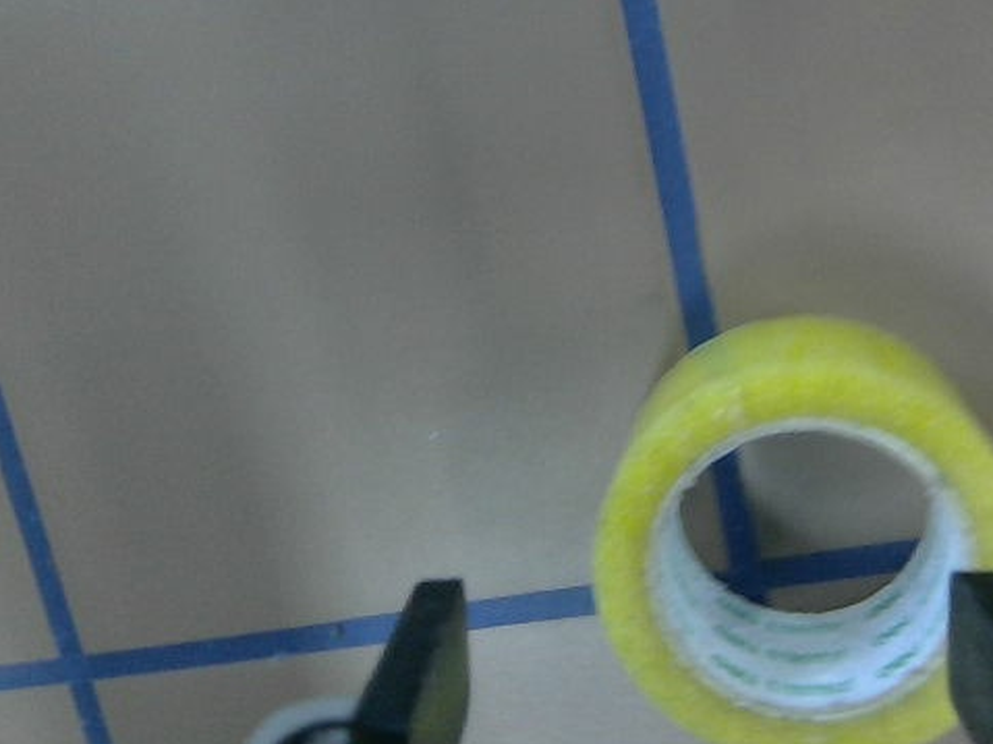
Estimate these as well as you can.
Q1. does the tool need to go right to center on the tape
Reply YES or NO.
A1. YES

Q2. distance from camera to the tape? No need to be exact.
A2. 261 millimetres

